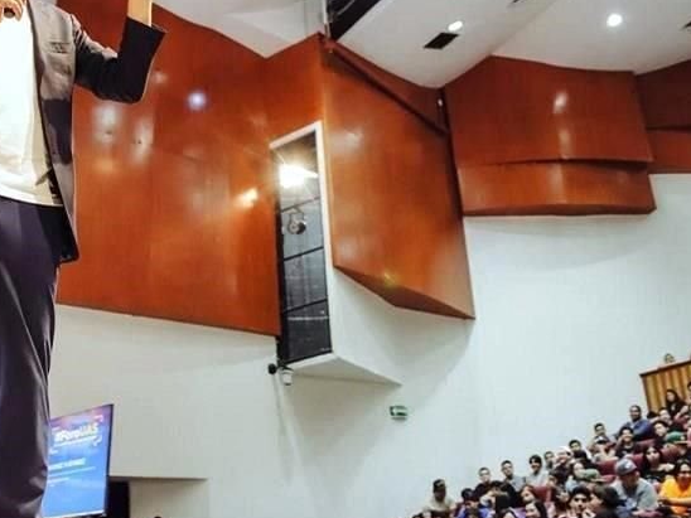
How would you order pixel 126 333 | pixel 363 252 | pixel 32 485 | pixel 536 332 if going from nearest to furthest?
pixel 32 485 < pixel 126 333 < pixel 363 252 < pixel 536 332

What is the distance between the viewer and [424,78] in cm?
1035

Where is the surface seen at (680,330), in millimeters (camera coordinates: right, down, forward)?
(3922, 839, 10572)

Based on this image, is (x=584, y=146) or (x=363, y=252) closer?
(x=363, y=252)

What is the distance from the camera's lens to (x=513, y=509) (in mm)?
6527

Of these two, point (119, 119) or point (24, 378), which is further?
point (119, 119)

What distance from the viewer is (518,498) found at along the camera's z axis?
23.4ft

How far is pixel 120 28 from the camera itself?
766 centimetres

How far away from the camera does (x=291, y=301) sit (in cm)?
858

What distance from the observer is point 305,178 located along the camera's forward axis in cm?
882

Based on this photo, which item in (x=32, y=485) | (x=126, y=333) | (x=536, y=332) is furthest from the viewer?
(x=536, y=332)

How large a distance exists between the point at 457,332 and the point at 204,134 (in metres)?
3.61

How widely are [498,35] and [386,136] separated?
1.72 meters

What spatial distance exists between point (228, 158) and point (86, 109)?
158 centimetres

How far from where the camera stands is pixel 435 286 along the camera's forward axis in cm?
948

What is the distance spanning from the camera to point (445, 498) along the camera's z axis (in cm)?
866

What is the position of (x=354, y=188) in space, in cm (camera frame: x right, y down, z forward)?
(9, -70, 887)

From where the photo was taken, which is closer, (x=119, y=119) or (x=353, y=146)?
(x=119, y=119)

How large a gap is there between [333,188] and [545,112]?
10.7 feet

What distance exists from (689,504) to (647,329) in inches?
235

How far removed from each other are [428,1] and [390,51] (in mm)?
956

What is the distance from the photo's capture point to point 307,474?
8378mm

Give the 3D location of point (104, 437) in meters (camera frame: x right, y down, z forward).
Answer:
(-1.41, 1.04, 5.27)
